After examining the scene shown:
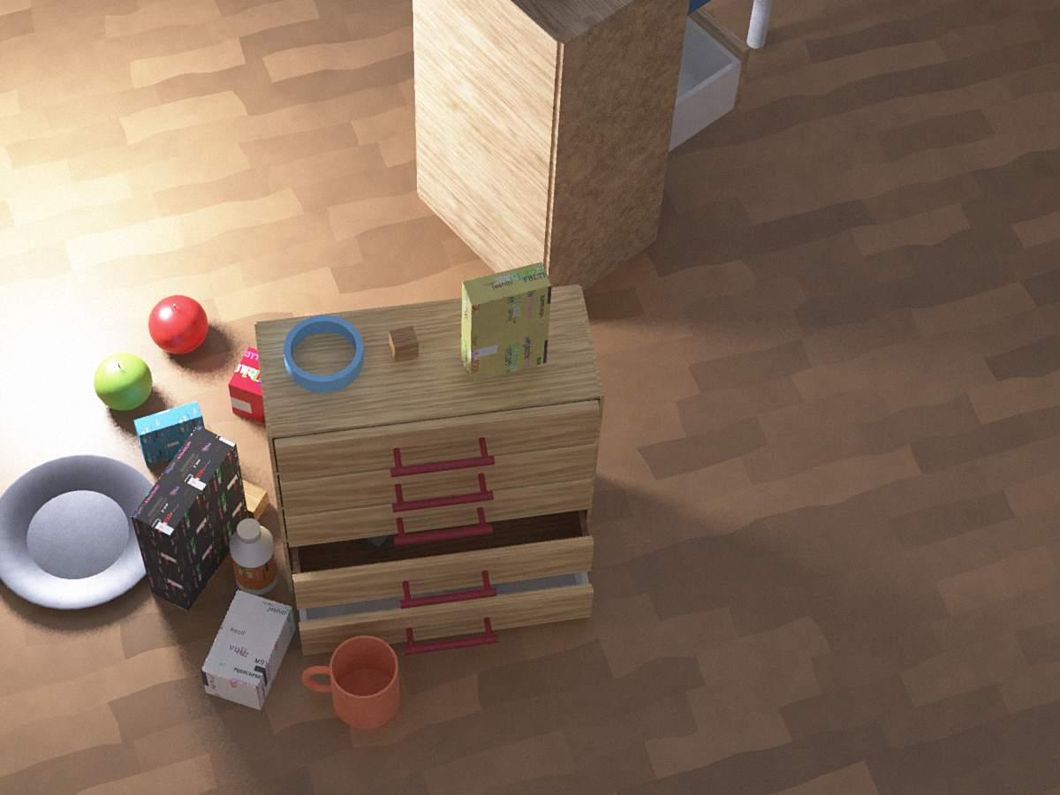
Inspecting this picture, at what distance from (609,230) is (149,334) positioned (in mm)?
658

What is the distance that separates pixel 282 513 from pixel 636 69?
720 mm

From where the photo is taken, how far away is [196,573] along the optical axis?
2.693m

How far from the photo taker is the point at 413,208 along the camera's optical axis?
308.5 centimetres

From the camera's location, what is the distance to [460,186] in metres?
2.956

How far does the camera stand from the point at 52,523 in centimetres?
278.3

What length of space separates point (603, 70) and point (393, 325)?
43.4cm

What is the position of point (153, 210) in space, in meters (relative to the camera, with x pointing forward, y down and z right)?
(3.067, -0.274, -0.552)

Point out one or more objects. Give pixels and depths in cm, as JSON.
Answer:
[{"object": "bottle", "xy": [253, 557], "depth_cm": 266.2}]

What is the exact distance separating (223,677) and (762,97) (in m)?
1.257

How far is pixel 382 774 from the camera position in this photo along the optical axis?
2615 mm

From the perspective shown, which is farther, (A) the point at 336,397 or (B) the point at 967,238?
(B) the point at 967,238

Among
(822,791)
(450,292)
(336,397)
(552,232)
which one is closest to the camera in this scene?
(336,397)

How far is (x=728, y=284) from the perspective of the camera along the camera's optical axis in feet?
9.938

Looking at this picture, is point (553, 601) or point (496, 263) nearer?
point (553, 601)

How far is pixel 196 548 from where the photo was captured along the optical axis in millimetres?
2652

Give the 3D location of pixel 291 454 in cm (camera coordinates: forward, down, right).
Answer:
(239.7, 6.5, -27.4)

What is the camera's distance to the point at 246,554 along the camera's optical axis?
265.9 centimetres
